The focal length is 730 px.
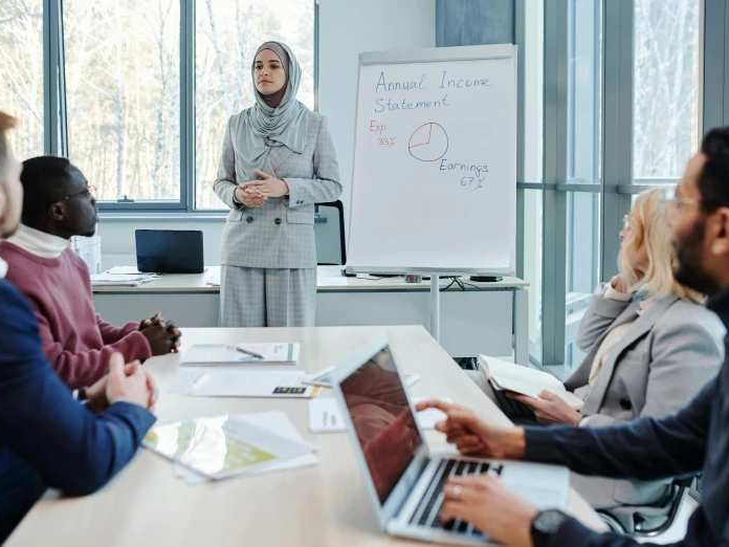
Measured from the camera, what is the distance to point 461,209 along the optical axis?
9.55 ft

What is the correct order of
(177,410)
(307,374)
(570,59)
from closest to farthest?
(177,410) < (307,374) < (570,59)

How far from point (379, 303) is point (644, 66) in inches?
61.1

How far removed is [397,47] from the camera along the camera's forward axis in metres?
5.57

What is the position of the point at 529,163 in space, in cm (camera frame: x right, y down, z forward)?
(107, -71, 475)

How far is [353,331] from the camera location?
2384mm

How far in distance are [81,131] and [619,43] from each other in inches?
168

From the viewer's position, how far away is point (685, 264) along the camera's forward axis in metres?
1.01

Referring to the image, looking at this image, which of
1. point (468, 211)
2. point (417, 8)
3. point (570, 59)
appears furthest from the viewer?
point (417, 8)

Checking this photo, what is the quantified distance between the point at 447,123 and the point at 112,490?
2.15 m

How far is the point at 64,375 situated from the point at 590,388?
4.35 feet

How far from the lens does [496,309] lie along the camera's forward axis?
345 cm

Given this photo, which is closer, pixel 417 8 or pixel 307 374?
pixel 307 374

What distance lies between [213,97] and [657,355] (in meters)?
4.83

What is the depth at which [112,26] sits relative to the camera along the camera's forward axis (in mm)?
5723

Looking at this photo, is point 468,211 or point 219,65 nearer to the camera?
point 468,211

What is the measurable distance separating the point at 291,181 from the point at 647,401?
5.65 ft

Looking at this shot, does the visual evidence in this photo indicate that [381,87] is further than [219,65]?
No

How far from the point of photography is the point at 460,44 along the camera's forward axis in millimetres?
4845

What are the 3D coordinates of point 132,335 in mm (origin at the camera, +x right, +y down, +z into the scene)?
(-572, 154, 1793)

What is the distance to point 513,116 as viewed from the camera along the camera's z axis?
2872mm

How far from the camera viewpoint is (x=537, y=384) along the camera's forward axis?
2103 mm

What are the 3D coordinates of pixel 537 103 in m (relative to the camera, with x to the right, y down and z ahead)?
(1.10, -1.08, 4.65)
